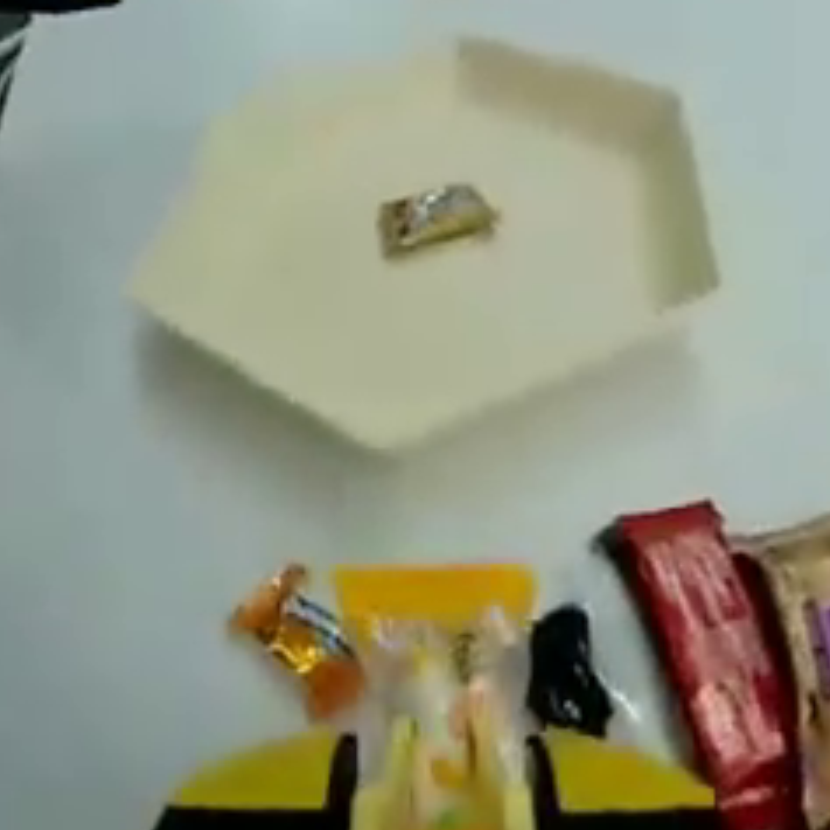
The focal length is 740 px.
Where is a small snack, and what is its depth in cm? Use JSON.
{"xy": [436, 218], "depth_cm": 27.5}
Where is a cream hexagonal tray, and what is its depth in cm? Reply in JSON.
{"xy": [271, 271], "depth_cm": 27.8}
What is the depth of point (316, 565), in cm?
21.2
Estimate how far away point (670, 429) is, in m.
0.224
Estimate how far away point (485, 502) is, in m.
0.217
